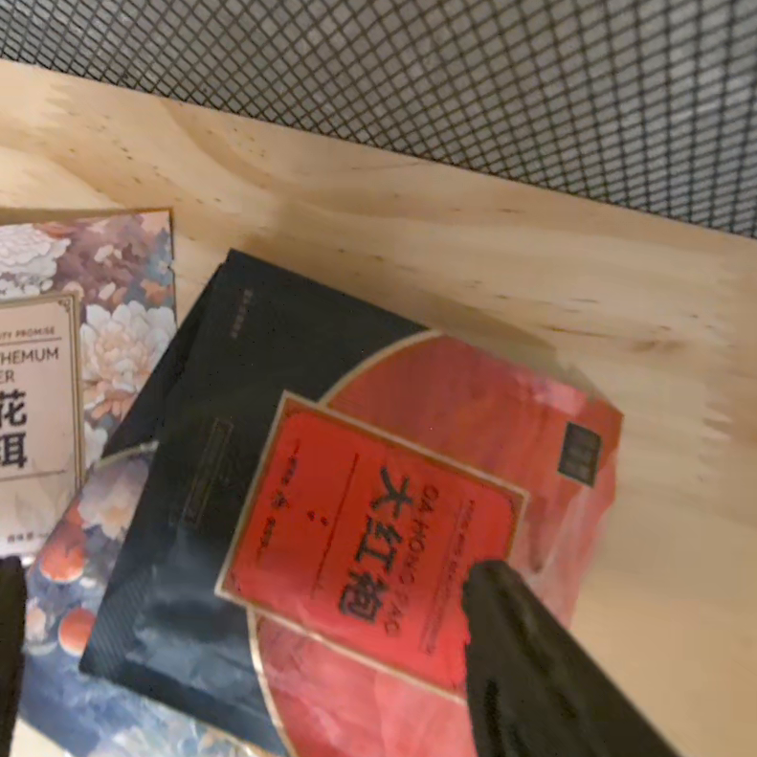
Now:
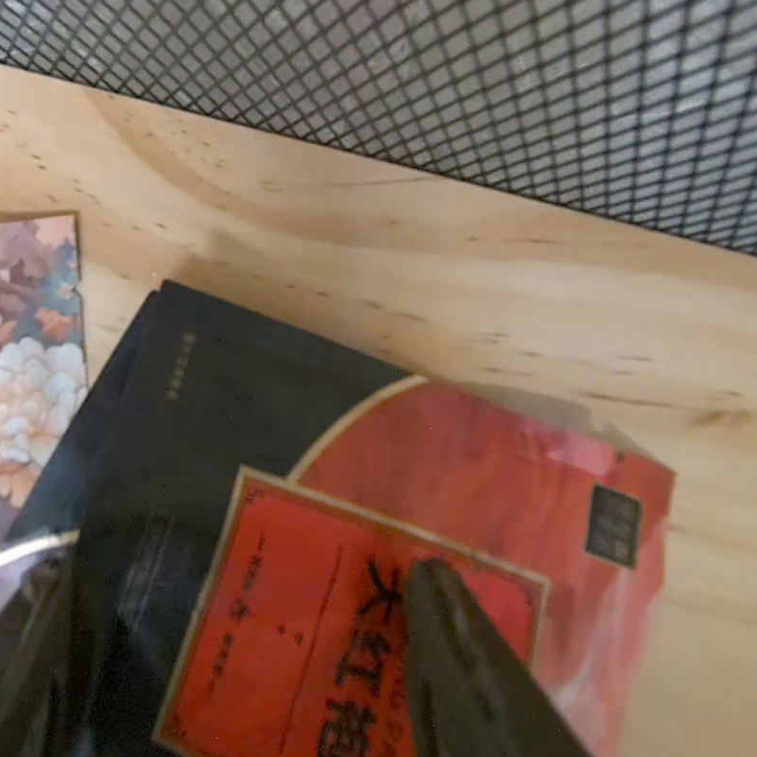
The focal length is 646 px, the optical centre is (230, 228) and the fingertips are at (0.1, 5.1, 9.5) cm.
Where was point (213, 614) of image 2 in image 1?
[260, 501]
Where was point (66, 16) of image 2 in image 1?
[138, 39]
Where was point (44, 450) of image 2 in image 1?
[143, 382]
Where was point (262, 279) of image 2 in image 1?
[298, 244]
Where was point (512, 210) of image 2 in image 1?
[488, 186]
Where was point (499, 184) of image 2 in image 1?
[501, 172]
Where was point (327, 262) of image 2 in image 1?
[346, 228]
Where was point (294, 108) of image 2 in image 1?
[326, 111]
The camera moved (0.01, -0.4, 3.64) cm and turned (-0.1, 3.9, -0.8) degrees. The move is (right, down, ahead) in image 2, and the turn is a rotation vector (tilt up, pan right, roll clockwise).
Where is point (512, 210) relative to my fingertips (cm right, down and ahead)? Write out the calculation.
Match in image 1: (488, 186)
Lens distortion: small
With the camera's turn undone = (488, 186) rotated by (0.1, -3.9, 0.8) degrees = (439, 189)
Disparity in x = 439 - 512 = -73 px
Pixels from centre = 439 - 230 = 209 px
Depth = (focal length * move right - pixels from centre * move ahead) / disparity = (646 * 0.01 - 209 * 3.64) / (-73) = (6.46 - 760.76) / (-73) = -754.3 / (-73) = 10.3 cm
Right of the camera = (x - centre x) * depth / focal length = (512 - 230) * 10.3 / 646 = 4.5 cm
Down from the camera = (y - centre y) * depth / focal length = (210 - 228) * 10.3 / 646 = -0.3 cm
Offset = (right, down, depth) - fingertips = (4.5, -0.3, 10.3) - (0.1, 5.1, 9.5) = (4.4, -5.4, 0.8) cm
Between the fingers? no
